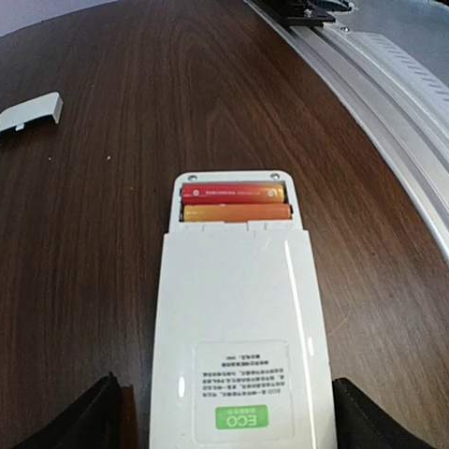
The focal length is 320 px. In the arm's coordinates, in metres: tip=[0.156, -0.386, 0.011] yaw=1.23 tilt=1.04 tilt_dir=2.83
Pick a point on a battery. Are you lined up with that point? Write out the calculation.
Battery: pixel (238, 192)
Spot straight below the gripper: (224, 397)
Gap right in the picture ≈ 0.006 m
Gap up in the picture ≈ 0.078 m
Picture right, in the arm's axes = (cos(yaw), sin(yaw)) = (cos(1.23), sin(1.23)) = (0.334, 0.942)
Picture up, in the arm's axes = (-sin(yaw), cos(yaw)) = (-0.942, 0.334)
Move = gap right · picture right + gap up · picture up = 0.006 · (0.334, 0.942) + 0.078 · (-0.942, 0.334) = (-0.071, 0.032) m
Goal = tip + move = (0.156, -0.386) + (-0.071, 0.032) = (0.085, -0.354) m
Distance to move = √((-0.071)² + 0.032²) = 0.078 m
Lined up (within 0.02 m)? 0.078 ≥ 0.02, so no
